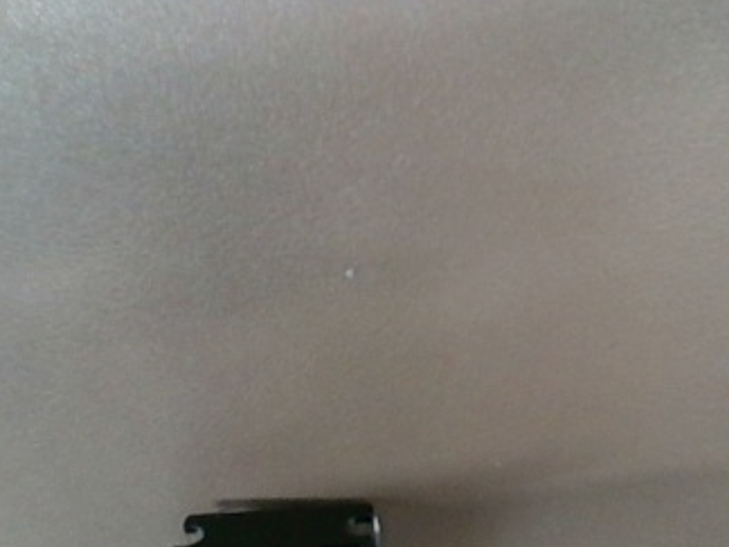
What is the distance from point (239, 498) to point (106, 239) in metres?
0.05

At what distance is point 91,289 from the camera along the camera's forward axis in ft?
0.44

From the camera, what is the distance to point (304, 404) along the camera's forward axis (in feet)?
0.45

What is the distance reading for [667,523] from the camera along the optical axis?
135mm

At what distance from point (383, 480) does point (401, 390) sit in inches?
0.68

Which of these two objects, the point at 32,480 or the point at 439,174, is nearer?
the point at 439,174

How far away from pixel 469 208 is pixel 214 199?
36 mm

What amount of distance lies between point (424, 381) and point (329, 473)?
0.02 meters

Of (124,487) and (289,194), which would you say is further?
(124,487)

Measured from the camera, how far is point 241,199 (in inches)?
4.95

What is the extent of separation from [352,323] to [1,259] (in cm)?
5.6

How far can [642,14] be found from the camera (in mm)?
110

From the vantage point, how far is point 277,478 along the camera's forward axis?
142 millimetres

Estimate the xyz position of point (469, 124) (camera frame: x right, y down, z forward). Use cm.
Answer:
(1.4, -1.9, 11.7)

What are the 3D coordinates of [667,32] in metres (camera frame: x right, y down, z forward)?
(0.037, -0.029, 0.110)

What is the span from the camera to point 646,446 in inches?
5.14

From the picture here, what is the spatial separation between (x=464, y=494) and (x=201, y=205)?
6.1cm

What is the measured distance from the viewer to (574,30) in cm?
11.1

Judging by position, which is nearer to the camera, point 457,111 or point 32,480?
point 457,111

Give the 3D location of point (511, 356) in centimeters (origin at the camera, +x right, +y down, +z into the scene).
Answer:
(2.2, 1.2, 12.8)

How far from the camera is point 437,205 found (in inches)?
4.80
